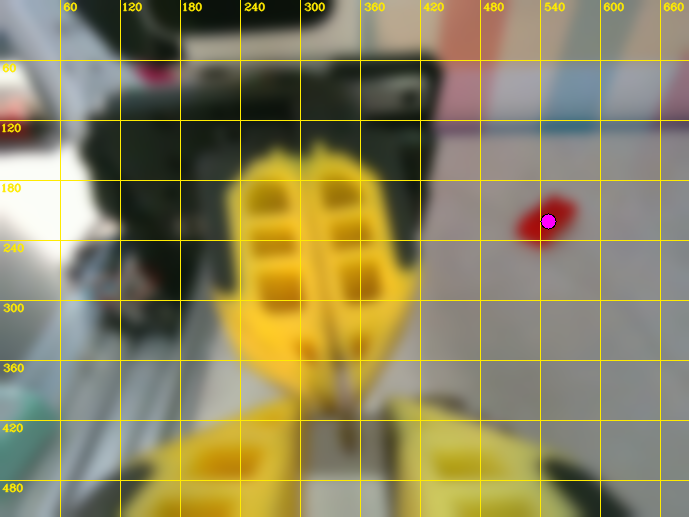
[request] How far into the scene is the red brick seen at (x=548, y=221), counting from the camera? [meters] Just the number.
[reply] 0.423
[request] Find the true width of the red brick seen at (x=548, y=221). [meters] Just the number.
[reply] 0.036
